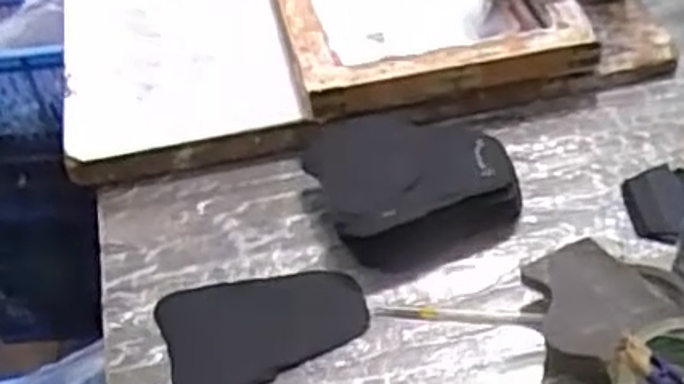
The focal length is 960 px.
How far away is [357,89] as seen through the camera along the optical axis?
834mm

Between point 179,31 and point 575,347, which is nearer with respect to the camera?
point 575,347

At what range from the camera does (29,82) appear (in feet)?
4.52

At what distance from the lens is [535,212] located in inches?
30.29

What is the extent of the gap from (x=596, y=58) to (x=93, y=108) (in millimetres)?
454

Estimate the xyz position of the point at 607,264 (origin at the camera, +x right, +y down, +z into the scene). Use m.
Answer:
(0.188, 0.051, 0.665)

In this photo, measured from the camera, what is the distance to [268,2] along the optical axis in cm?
93.9

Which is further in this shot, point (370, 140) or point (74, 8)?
point (74, 8)

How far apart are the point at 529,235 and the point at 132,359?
0.31m

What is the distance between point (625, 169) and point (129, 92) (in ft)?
1.48

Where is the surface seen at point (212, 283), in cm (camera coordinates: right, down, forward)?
(-9.8, 7.0, 73.8)

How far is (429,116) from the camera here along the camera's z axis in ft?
2.82

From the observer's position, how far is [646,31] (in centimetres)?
91.5

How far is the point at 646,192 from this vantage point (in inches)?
31.07

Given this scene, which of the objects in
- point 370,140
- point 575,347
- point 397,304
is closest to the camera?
point 575,347

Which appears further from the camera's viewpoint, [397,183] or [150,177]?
[150,177]

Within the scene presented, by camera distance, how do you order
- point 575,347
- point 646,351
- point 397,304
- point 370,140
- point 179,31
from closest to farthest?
point 646,351 < point 575,347 < point 397,304 < point 370,140 < point 179,31

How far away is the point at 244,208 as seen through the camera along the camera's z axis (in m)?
0.80

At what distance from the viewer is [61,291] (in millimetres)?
1636

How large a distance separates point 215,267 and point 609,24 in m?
0.46

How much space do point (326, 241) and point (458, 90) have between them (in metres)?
0.19

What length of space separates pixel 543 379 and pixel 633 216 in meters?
0.21

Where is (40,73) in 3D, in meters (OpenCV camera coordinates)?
(-0.414, -0.163, 1.374)
